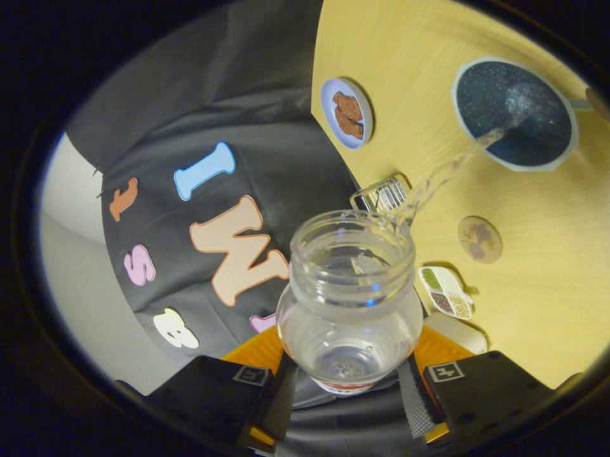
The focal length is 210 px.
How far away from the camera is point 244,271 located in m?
0.711

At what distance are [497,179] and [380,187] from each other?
0.214 m

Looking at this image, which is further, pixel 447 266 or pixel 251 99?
pixel 251 99

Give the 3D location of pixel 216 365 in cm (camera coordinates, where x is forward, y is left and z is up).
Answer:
(7.1, 4.7, -7.1)

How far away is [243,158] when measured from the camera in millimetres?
741

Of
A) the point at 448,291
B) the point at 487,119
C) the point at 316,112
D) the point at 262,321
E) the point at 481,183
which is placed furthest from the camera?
the point at 262,321

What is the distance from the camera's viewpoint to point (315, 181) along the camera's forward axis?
709 mm

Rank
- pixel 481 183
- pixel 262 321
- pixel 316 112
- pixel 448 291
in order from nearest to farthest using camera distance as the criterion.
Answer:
pixel 481 183 < pixel 448 291 < pixel 316 112 < pixel 262 321

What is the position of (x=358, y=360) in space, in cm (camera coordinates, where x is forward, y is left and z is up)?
(7.7, -2.1, -7.1)

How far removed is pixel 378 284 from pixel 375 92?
368mm

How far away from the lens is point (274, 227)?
711mm

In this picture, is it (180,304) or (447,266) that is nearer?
(447,266)

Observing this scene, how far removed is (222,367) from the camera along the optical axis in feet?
0.229

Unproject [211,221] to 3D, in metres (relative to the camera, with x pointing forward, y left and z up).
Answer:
(0.737, 0.359, 0.031)

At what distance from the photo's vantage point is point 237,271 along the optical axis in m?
0.713

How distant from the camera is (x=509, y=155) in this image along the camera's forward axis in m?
0.064

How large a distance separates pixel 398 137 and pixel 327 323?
345 millimetres

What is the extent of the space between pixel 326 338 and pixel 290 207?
0.648 m

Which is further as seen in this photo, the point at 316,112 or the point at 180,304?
the point at 180,304

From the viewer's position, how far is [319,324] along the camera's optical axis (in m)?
0.082

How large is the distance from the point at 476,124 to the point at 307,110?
80.1 centimetres

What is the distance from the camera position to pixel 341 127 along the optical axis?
0.435 metres

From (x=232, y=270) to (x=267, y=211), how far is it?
0.273 metres
